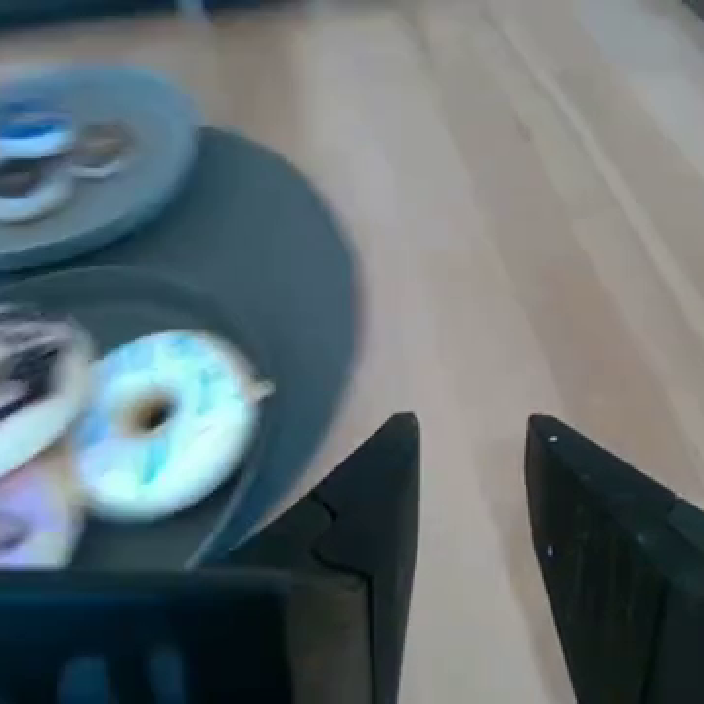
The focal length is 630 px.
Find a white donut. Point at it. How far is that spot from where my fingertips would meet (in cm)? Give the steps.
Where the fingertips would meet: pixel (479, 460), depth ≈ 10.9 cm
White donut: pixel (167, 429), depth ≈ 25.0 cm
Ahead = object depth − fingertip depth = 25.0 − 10.9 = 14.1 cm
Right of the fingertips ≈ -11.0 cm
Down from the fingertips ≈ 1.2 cm
Distance = √(ahead² + right² + down²) = √(14.1² + (-11.0)² + 1.2²) = 17.9 cm
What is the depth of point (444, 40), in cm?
50.9
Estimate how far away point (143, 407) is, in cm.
26.8
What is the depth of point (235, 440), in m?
0.250
